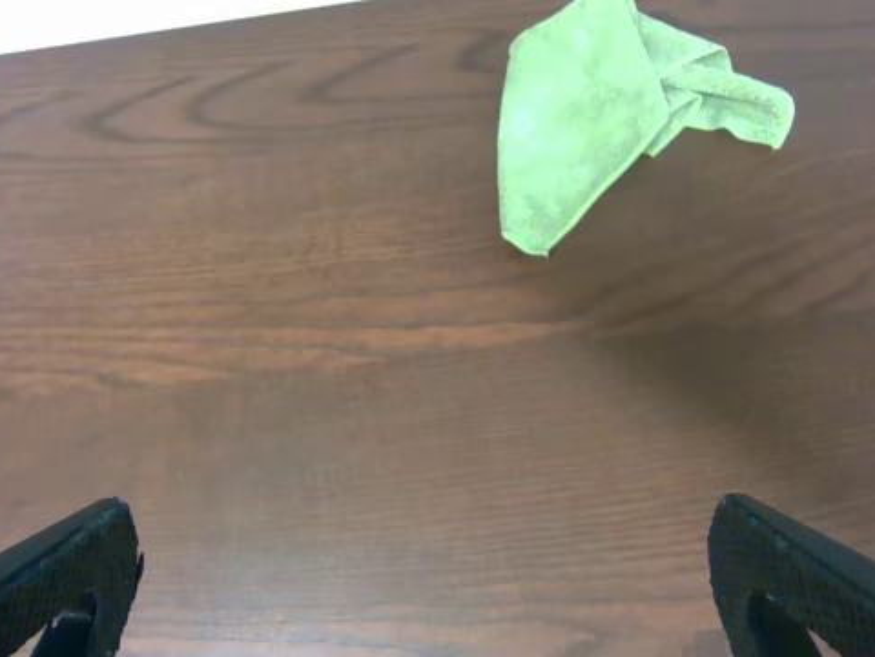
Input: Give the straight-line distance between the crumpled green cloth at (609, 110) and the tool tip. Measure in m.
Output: about 0.412 metres
